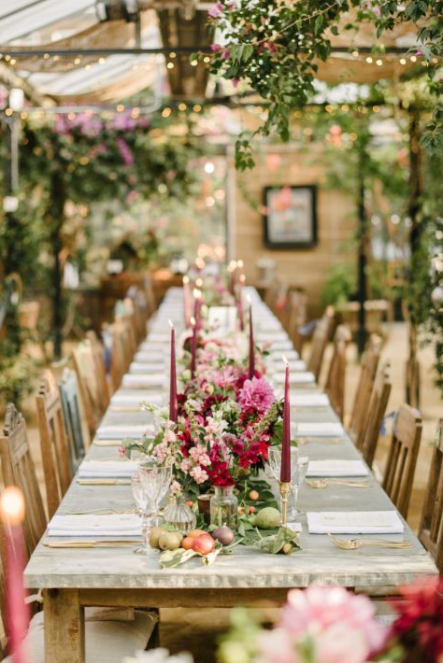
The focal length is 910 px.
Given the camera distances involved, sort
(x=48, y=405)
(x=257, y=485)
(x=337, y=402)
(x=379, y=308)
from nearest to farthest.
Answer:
1. (x=257, y=485)
2. (x=48, y=405)
3. (x=337, y=402)
4. (x=379, y=308)

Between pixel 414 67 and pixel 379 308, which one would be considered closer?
pixel 414 67

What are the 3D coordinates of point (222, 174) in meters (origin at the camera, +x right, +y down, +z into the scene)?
(0.02, -2.19, 12.56)

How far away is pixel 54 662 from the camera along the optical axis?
2234 millimetres

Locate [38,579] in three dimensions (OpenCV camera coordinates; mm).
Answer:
(-441, 598, 2194)

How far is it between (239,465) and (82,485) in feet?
2.36

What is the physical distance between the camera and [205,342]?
168 inches

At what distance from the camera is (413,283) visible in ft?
22.3

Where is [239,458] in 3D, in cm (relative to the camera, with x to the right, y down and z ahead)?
(5, 35, 252)

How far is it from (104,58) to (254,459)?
13.5 ft

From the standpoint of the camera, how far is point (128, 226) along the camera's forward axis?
1311 cm

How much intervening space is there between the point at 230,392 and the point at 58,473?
0.96 metres

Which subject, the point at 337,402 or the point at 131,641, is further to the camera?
the point at 337,402

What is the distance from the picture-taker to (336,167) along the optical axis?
12.4m

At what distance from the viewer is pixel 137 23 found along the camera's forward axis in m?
5.41

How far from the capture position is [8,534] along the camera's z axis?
100 inches

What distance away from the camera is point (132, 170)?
11.0 metres

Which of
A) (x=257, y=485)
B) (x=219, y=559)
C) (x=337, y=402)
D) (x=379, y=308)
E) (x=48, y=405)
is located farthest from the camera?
(x=379, y=308)

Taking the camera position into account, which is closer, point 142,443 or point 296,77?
point 142,443

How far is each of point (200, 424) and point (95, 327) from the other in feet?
34.3

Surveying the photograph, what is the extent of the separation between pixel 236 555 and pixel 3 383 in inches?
203

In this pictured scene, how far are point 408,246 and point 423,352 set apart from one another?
311 centimetres

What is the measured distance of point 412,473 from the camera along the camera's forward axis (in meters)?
3.16
